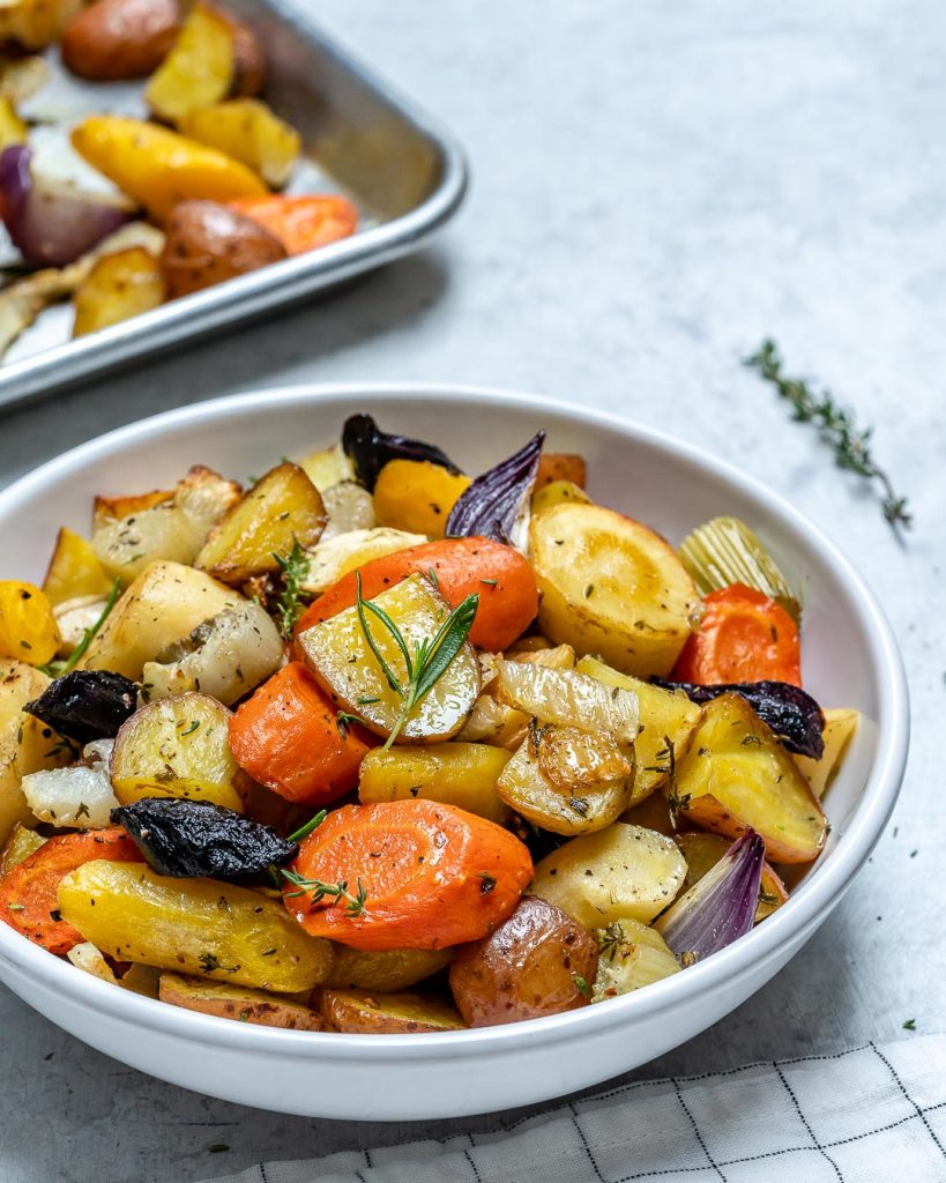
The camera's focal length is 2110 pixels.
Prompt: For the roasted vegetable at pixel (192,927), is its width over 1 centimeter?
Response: Yep.

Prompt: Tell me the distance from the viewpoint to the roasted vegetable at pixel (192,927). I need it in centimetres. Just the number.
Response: 48.8

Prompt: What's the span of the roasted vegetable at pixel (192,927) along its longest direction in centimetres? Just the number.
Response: 6.5

